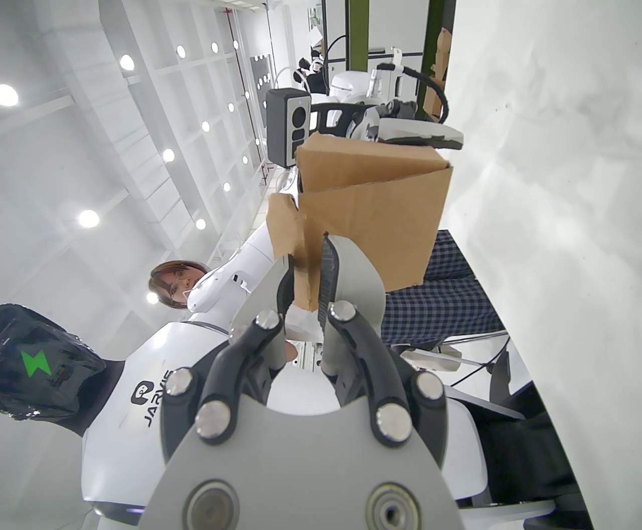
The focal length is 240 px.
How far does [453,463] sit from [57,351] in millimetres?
685

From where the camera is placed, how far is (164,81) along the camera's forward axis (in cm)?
416.7

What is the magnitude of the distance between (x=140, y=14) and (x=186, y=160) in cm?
248.7

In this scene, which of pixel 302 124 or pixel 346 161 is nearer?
pixel 346 161

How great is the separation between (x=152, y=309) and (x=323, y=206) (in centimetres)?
502.2

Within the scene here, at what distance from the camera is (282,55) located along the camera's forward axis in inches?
229.23

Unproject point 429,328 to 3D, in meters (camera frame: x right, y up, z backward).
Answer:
(0.378, -0.238, -0.764)

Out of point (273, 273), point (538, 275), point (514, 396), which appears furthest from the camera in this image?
point (514, 396)

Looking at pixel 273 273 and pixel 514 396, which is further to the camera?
pixel 514 396

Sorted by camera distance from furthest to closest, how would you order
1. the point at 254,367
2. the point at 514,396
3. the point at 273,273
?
the point at 514,396 > the point at 273,273 > the point at 254,367

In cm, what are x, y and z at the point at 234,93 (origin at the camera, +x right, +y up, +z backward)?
(-212.3, 436.4, -620.4)

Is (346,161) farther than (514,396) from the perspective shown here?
No

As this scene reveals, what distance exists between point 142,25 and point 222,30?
2.71 m

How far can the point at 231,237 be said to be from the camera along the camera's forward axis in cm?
592.9

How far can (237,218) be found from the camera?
6.22 m

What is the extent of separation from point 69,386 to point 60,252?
3981 millimetres

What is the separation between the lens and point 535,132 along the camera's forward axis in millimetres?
252

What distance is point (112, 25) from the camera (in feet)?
11.22

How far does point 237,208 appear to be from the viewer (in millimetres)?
6283

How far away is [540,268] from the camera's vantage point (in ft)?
0.87

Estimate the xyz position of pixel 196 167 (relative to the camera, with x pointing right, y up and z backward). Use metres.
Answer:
(-2.497, 1.872, -4.994)

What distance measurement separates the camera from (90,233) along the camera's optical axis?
337.5cm

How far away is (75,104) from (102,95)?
15.29 inches
